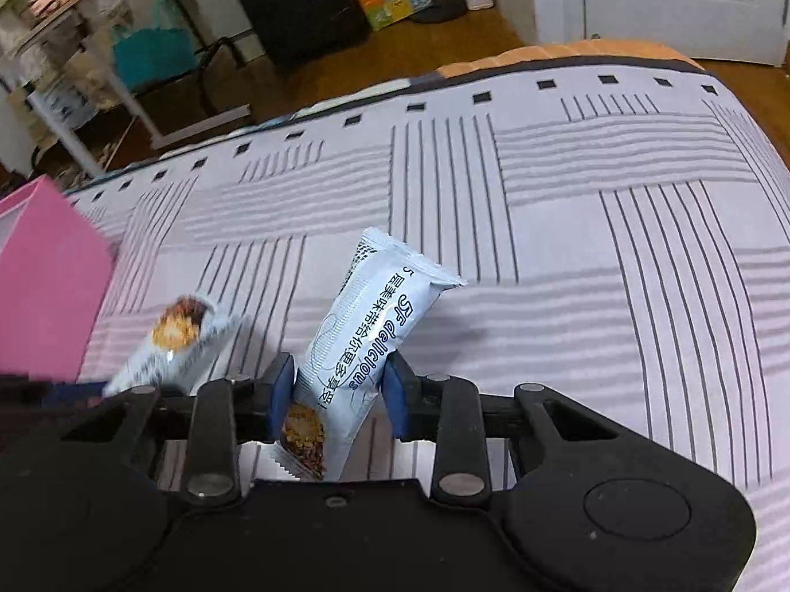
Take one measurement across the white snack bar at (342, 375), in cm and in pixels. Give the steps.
True size ≈ 8.5 cm
Opposite edges: (287, 469), (417, 252)
Size in pixels = √((417 - 287)² + (469 - 252)²) = 253 px
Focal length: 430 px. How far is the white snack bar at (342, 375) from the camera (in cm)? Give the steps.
Depth = focal length · true size / size in pixels = 430 · 8.5 / 253 = 14.4 cm
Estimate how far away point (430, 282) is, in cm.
13.2
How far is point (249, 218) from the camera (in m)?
0.31
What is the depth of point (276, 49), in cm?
135.8
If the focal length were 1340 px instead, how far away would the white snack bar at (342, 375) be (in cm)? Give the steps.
Depth = focal length · true size / size in pixels = 1340 · 8.5 / 253 = 45.0 cm
